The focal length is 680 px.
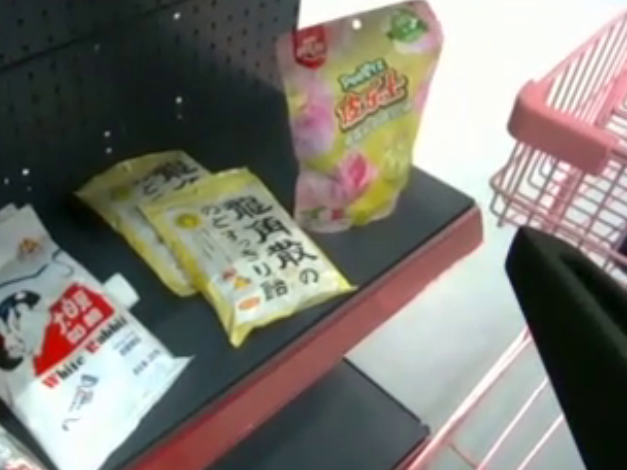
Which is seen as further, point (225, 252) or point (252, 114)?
point (252, 114)

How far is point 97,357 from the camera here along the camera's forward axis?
0.505m

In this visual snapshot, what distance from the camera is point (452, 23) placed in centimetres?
224.4

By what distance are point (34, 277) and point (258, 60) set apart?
1.301 feet

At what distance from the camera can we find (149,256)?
2.039 ft

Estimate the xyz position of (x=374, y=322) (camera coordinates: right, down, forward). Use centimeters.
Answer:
(5.5, 8.4, 64.8)

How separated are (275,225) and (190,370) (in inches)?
6.88

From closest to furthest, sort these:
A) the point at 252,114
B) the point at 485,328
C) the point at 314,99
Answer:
the point at 314,99 → the point at 252,114 → the point at 485,328

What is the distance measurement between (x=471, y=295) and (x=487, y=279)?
57 millimetres

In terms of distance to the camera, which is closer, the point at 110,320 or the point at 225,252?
the point at 110,320

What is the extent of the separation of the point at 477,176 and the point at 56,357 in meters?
1.335

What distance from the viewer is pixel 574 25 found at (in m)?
2.338

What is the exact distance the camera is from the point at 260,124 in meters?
0.810

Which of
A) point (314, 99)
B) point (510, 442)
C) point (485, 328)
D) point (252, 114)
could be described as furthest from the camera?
point (485, 328)

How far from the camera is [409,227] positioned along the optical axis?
27.81 inches

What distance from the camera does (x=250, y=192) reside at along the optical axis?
68.9 centimetres

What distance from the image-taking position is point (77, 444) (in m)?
0.468

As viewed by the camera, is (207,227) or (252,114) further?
(252,114)

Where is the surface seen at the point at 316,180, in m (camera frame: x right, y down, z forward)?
(0.001, -0.050, 0.655)

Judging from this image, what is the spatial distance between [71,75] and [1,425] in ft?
1.078

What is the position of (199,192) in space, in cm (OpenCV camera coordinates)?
(-11.5, -4.1, 67.5)

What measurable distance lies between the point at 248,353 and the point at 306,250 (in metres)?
0.123

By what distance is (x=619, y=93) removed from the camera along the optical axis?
2.457 ft
